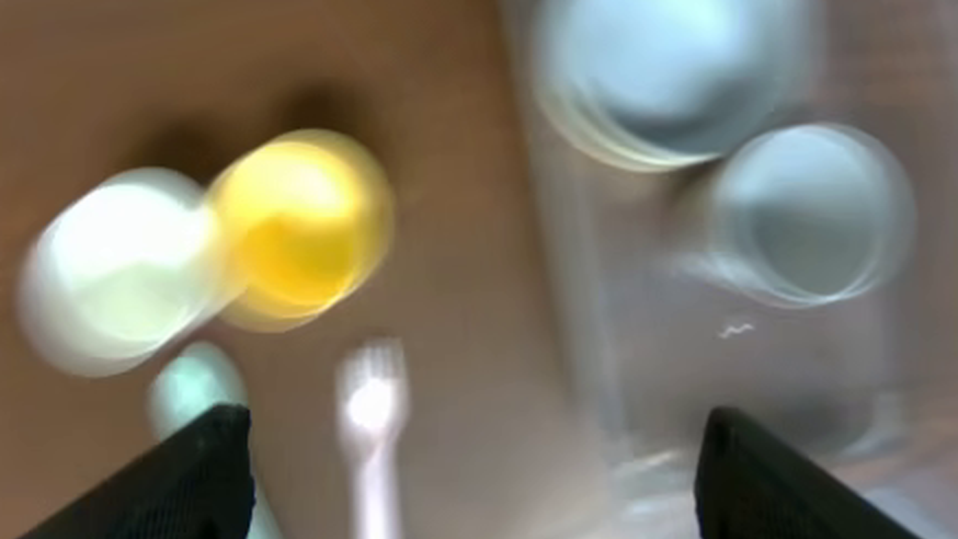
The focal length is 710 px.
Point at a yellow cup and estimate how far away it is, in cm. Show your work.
Pixel: (299, 200)
Edge pixels: (290, 135), (317, 312)
Apparent size = sqrt((317 - 290)^2 + (312 - 135)^2) = 179 px
Real size: about 8.0 cm
Distance from the camera = focal length * real size / apparent size = 710 * 8.0 / 179 = 31.7 cm
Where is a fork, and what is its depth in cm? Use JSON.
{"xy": [373, 388], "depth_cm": 38.7}
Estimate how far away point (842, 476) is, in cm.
37.4
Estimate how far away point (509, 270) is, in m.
0.393
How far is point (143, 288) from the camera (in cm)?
33.7
